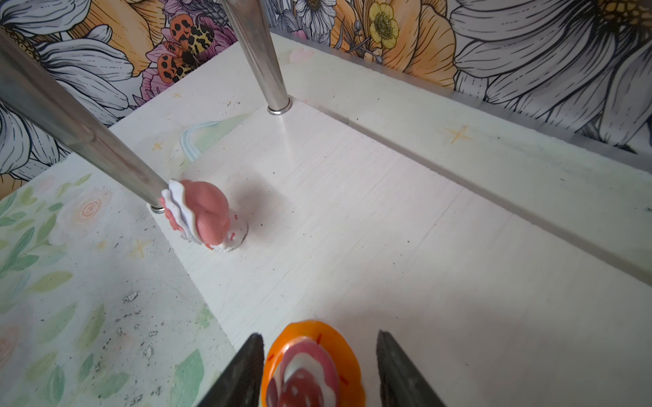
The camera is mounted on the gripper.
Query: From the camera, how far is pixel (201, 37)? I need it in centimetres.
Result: 52 centimetres
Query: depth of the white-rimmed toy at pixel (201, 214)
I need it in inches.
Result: 6 inches
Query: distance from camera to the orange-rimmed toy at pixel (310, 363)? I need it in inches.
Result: 4 inches
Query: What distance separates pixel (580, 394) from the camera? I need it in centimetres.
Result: 12 centimetres
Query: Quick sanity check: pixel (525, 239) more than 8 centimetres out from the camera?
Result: yep
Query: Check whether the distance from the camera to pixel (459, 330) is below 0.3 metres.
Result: yep
